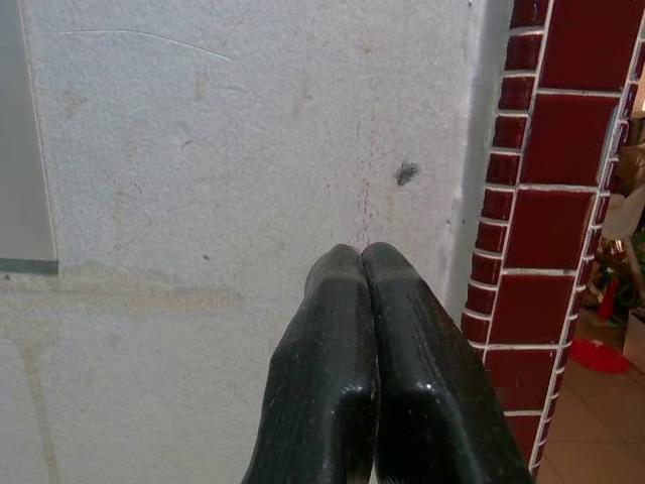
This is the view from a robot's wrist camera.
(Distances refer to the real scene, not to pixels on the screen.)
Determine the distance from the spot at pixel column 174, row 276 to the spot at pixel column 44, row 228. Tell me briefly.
Somewhere around 3.3 inches.
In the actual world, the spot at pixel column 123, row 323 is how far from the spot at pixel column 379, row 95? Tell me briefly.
Somewhere around 8.8 inches.
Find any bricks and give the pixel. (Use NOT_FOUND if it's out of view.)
column 549, row 231
